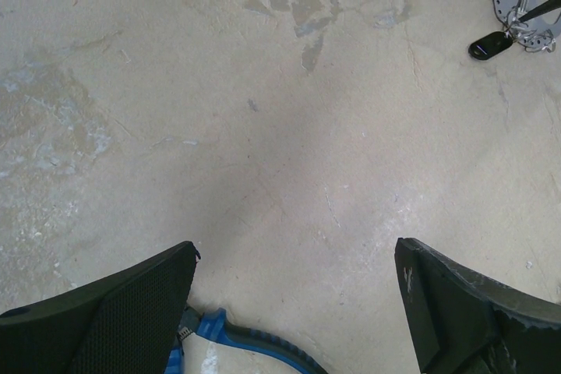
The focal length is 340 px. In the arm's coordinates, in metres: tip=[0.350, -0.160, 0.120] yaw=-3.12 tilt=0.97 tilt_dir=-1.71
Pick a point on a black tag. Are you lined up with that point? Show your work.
Black tag: at (495, 43)
Spot straight below the gripper: (272, 237)
Gap right in the image ≈ 0.206 m
Gap up in the image ≈ 0.181 m
Image right, in the arm's axes = (cos(yaw), sin(yaw)) = (cos(-3.12), sin(-3.12)) = (-1.000, -0.022)
Image up, in the arm's axes = (-sin(yaw), cos(yaw)) = (0.022, -1.000)
Move = gap right · image right + gap up · image up = 0.206 · (-1.000, -0.022) + 0.181 · (0.022, -1.000) = (-0.202, -0.186) m
Goal = tip + move = (0.350, -0.160) + (-0.202, -0.186) = (0.148, -0.346) m
Length of the move = √((-0.202)² + (-0.186)²) = 0.275 m
Lined up (within 0.02 m)? 0.275 ≥ 0.02, so no
